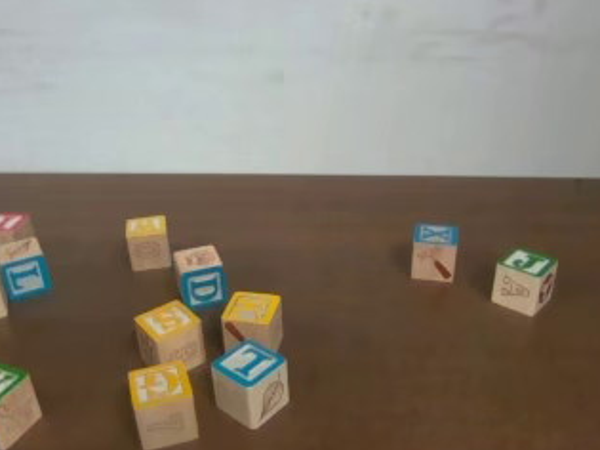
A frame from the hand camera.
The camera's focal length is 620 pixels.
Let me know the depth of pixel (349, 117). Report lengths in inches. Close to 23.8 in.
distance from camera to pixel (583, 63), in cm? About 56.5 cm.
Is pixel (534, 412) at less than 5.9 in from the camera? no
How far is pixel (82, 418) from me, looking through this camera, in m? About 0.337 m.
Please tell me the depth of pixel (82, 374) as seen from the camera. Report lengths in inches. I'd say 14.6 in.
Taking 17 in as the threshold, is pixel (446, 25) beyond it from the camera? yes
